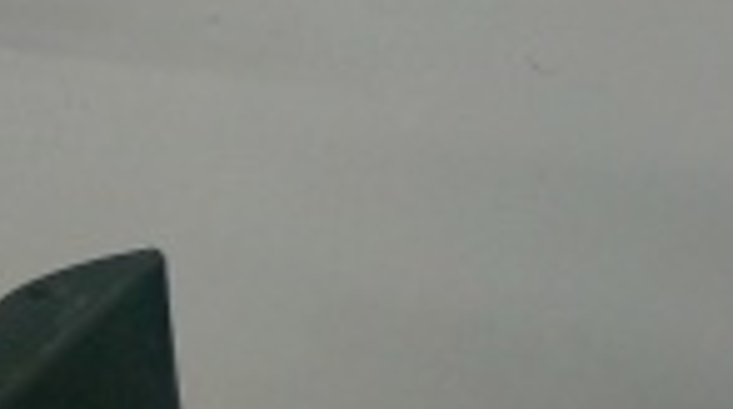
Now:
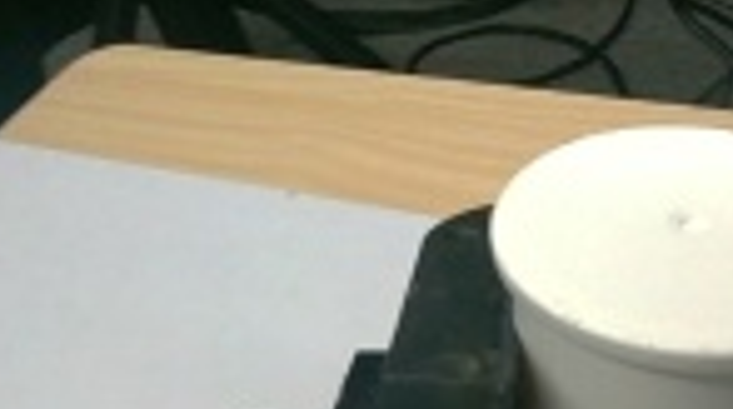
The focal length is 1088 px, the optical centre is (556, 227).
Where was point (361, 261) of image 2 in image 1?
out of view
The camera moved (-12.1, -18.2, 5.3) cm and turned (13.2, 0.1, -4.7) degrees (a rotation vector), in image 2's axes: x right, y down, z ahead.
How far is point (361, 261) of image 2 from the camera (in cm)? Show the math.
Same point in image 1: out of view, so can't triangulate
Depth: about 38.2 cm
